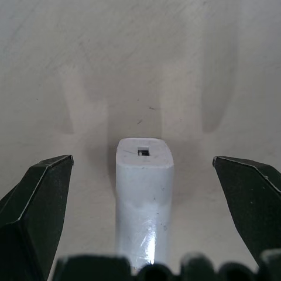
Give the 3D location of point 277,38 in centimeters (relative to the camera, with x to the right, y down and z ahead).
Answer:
(5.6, -4.2, 9.8)

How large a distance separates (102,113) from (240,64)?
6.4 cm

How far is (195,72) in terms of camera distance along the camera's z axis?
102 millimetres

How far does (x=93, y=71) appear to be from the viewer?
0.101 metres

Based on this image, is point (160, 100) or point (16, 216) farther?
point (160, 100)

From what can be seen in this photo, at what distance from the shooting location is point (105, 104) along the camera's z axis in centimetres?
10.6

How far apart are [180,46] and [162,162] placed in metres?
0.049

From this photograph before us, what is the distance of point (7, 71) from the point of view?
101mm

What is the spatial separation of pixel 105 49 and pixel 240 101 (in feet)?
0.210

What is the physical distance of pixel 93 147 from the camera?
0.372 feet

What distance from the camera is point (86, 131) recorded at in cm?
11.1

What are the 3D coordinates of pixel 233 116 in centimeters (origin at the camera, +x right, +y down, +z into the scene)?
(4.3, -1.1, 10.8)

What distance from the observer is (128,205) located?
92mm

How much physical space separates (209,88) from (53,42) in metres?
0.071

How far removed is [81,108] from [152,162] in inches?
1.70

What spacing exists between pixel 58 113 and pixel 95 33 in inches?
1.57

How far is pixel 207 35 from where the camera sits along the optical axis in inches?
3.81

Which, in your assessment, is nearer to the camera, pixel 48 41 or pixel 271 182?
pixel 271 182

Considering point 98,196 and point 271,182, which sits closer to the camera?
point 271,182

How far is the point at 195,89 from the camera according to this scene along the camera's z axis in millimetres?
104

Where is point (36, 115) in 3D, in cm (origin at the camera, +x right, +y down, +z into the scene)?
(-5.0, -1.2, 10.8)
